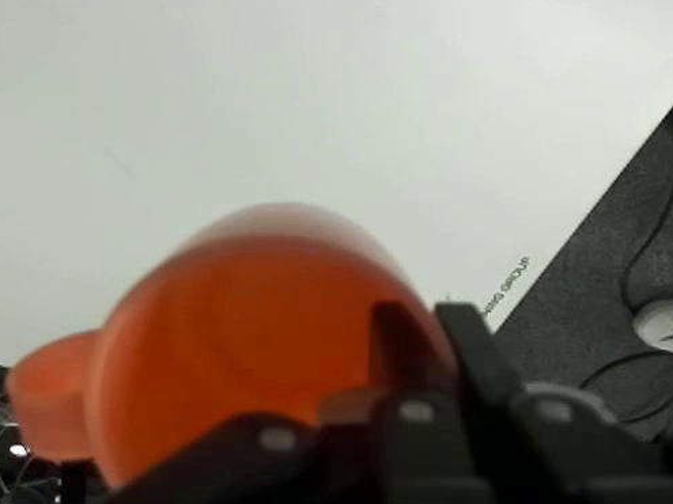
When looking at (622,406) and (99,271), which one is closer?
(99,271)

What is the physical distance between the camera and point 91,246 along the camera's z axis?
1.867 ft

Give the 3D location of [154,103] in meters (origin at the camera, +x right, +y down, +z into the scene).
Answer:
(-0.096, -0.078, 0.516)

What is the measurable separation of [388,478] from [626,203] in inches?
61.73

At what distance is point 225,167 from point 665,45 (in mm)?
245

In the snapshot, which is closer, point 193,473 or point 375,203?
point 193,473

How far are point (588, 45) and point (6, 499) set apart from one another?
36.99 inches

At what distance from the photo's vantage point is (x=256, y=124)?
0.536m

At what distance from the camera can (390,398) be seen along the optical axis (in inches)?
5.22

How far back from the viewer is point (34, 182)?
1.754 feet

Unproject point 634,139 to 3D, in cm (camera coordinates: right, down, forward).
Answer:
(16.8, -6.5, 58.7)

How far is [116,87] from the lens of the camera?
1.660ft

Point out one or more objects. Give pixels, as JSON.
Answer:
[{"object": "handle", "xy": [50, 398]}]

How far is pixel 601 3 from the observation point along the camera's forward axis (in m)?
0.528

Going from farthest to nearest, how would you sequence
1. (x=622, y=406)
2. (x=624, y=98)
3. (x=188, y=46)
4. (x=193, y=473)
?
(x=622, y=406) > (x=624, y=98) > (x=188, y=46) > (x=193, y=473)

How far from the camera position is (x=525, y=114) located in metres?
0.564

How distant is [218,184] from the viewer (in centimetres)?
55.6

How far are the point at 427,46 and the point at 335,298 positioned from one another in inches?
14.80
